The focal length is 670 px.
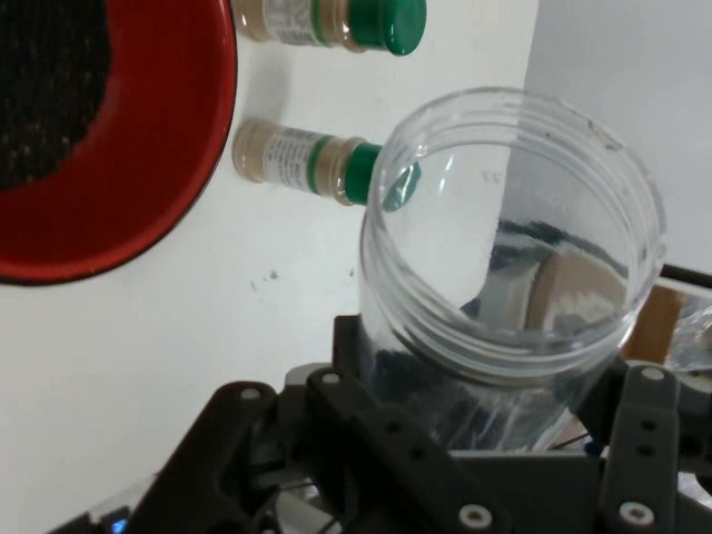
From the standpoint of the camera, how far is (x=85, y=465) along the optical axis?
0.359 m

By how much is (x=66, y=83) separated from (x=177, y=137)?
0.157 ft

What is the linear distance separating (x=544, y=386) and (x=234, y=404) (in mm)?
68

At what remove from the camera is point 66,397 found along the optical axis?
1.107 feet

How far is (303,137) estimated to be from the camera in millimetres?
371

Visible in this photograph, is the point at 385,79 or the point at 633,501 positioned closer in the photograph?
the point at 633,501

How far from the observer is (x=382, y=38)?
318 mm

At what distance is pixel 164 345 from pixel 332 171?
138 mm

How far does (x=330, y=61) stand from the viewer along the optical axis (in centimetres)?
44.3

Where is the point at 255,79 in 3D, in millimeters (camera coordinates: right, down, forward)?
(-58, -108, 389)

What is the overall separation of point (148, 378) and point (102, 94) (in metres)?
0.163

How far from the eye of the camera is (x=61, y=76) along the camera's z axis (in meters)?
0.267

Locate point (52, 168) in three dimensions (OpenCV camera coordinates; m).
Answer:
(-0.127, -0.041, 0.285)

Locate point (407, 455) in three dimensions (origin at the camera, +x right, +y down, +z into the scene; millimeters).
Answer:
(8, 30, 105)

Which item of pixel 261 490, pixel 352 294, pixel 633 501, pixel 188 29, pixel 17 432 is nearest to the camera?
pixel 633 501

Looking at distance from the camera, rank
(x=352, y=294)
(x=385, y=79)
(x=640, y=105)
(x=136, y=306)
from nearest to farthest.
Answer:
(x=136, y=306) < (x=385, y=79) < (x=352, y=294) < (x=640, y=105)

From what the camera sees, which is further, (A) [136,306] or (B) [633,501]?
(A) [136,306]

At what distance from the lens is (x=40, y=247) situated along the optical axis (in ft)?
0.820

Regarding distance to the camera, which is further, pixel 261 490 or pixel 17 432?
pixel 17 432

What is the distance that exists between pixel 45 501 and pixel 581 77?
0.870 metres

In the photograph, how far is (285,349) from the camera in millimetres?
486

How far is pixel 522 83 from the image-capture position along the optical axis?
0.723 metres

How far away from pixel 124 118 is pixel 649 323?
1088 mm
